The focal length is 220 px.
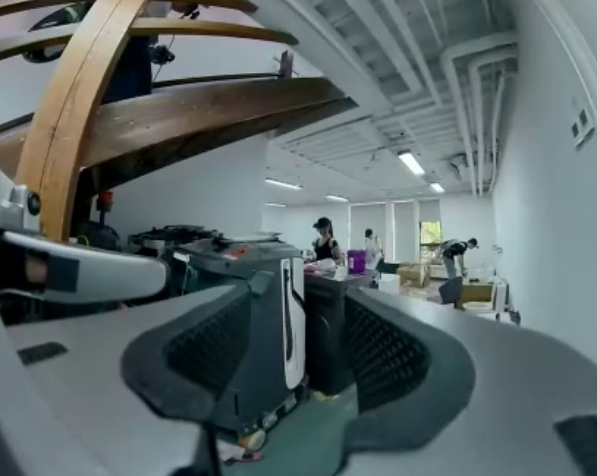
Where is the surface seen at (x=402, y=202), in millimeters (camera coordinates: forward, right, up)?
(4814, 2407, 736)

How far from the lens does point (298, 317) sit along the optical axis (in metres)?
1.244

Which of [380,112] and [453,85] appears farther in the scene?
[380,112]

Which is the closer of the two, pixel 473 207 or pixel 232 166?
pixel 232 166

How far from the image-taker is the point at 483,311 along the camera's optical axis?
2.332 metres

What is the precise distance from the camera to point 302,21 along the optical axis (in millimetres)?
875

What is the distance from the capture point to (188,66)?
1733 mm

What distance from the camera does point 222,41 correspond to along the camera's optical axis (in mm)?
1956

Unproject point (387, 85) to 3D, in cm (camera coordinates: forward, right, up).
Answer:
(165.0, 85.6, 137.4)

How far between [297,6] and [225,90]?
64.7cm

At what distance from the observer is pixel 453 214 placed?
4353 mm

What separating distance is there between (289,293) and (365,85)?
1629 mm

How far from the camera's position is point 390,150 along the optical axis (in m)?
2.965

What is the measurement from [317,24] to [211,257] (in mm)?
1389

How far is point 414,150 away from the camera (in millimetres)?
3070

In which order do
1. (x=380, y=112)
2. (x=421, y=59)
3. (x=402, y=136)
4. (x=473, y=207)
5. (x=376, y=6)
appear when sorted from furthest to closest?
1. (x=473, y=207)
2. (x=402, y=136)
3. (x=380, y=112)
4. (x=421, y=59)
5. (x=376, y=6)

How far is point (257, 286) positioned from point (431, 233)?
15.868 ft

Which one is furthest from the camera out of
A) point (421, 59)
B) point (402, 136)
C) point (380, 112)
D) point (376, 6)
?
point (402, 136)

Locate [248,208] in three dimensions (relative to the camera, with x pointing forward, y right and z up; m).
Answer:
(2.521, -0.578, 0.328)

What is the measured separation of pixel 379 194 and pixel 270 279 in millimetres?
4389

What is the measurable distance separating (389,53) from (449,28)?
1.871ft

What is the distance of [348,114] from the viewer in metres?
1.972

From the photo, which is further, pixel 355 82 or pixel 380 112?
pixel 380 112
